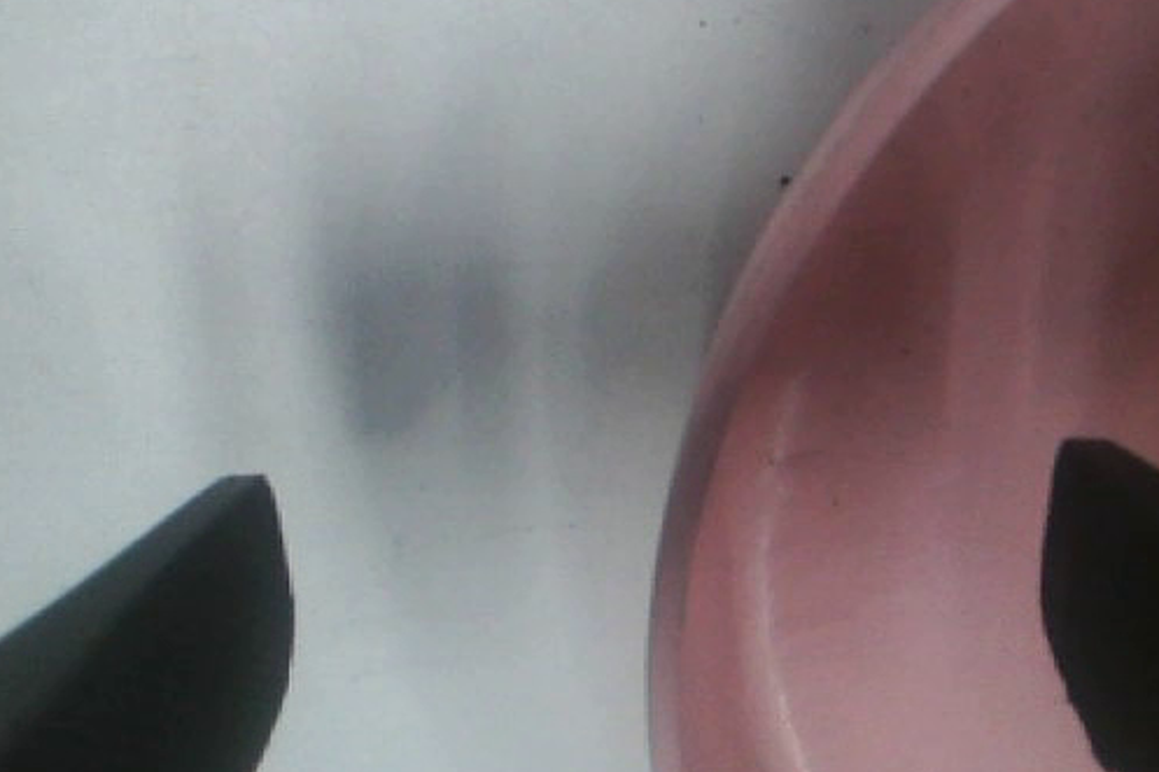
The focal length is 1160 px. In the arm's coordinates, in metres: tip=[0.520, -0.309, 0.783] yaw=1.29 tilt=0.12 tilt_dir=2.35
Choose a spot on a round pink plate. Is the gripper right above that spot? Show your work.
Round pink plate: at (719, 355)
Spot straight below the gripper: (635, 476)
Error right in the picture ≈ 0.009 m
Error up in the picture ≈ 0.015 m
Picture right, in the arm's axes = (cos(yaw), sin(yaw)) = (cos(1.29), sin(1.29)) = (0.277, 0.961)
Picture up, in the arm's axes = (-sin(yaw), cos(yaw)) = (-0.961, 0.277)
Move = error right × picture right + error up × picture up = 0.009 × (0.277, 0.961) + 0.015 × (-0.961, 0.277) = (-0.012, 0.013) m
Goal = tip + move = (0.520, -0.309) + (-0.012, 0.013) = (0.508, -0.296) m
Distance to move = √((-0.012)² + 0.013²) = 0.018 m
Lined up (within 0.02 m)? 0.018 < 0.02, so yes
